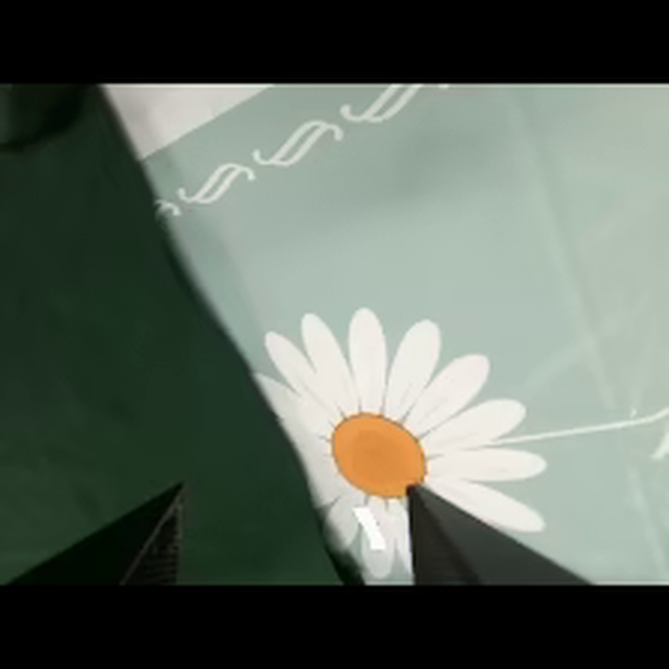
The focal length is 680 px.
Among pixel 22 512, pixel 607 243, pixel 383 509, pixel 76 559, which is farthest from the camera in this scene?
pixel 22 512

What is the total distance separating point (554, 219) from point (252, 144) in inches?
4.03

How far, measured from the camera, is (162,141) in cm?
25.1

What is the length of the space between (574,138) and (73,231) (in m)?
0.197

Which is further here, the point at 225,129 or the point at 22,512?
the point at 22,512

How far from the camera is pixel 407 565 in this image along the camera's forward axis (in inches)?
11.91

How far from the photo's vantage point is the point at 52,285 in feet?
1.020

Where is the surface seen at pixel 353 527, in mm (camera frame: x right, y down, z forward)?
(28, 69, 304)

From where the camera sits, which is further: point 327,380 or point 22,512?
point 22,512

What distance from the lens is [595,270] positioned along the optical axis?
20.6cm

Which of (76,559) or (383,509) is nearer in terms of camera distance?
(76,559)

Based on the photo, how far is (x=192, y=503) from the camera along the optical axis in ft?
1.118

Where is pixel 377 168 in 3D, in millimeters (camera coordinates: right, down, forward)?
(28, -65, 220)

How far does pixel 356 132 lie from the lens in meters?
0.218

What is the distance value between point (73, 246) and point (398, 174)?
14.8 centimetres

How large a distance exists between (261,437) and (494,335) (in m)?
0.114

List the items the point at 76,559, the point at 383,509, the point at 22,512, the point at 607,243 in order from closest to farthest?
the point at 76,559 → the point at 607,243 → the point at 383,509 → the point at 22,512

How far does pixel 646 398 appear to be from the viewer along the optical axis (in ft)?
0.717

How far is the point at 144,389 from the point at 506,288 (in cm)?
17.0

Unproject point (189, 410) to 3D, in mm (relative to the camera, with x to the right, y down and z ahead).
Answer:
(-46, 18, 309)

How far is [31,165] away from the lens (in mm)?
282

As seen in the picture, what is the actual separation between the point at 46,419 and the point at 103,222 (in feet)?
0.427

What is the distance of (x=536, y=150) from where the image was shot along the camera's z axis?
0.198 m
